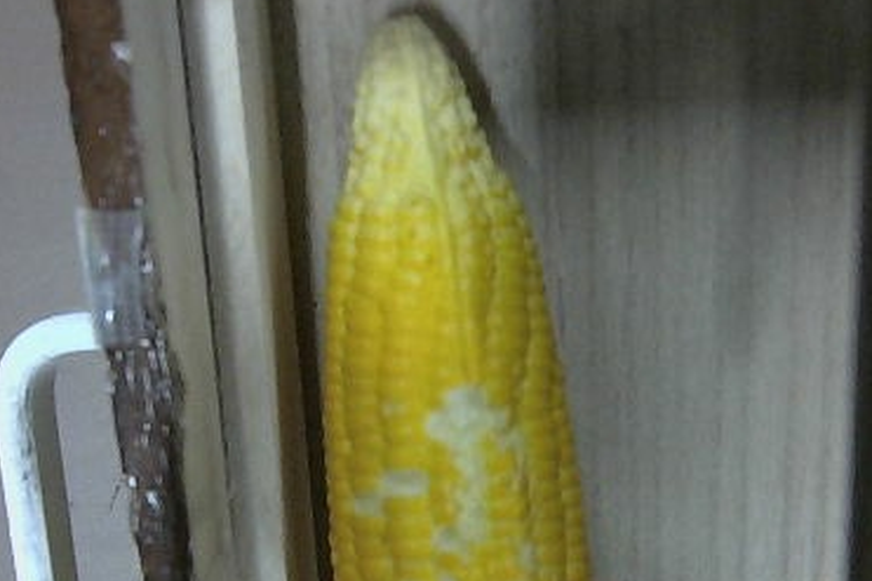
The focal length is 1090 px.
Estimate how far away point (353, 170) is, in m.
0.193
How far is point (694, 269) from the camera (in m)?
0.233
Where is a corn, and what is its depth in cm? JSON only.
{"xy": [459, 537], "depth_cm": 19.0}
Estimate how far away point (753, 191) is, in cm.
22.9
